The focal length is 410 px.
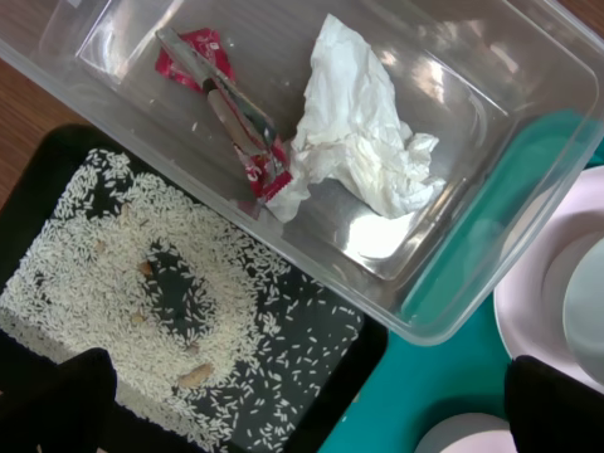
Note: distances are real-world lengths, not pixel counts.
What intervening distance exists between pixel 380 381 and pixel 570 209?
198 mm

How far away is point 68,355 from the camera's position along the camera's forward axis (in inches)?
12.68

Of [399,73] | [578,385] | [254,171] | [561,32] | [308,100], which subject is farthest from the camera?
[399,73]

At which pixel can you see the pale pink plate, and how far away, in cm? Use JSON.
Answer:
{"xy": [537, 296], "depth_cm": 30.4}

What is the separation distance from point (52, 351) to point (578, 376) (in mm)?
414

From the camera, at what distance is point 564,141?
229mm

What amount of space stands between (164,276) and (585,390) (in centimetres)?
29.0

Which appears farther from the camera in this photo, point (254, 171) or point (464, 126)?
point (464, 126)

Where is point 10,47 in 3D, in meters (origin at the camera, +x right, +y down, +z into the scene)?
(-0.149, -0.092, 0.212)

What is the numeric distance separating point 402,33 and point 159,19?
17.7cm

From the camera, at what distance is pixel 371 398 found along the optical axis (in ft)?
1.059

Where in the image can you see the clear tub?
(512,239)

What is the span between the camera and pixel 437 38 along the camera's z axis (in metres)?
0.293

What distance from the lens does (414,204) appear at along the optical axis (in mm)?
280

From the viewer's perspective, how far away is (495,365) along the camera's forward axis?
0.320 meters

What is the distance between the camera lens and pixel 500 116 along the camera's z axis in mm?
301

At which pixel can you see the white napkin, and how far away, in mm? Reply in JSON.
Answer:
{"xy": [363, 139], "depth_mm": 262}

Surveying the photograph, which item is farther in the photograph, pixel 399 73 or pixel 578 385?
pixel 399 73

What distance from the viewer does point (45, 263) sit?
1.034ft

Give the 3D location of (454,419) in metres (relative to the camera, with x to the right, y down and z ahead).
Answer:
(0.117, 0.147, 0.306)
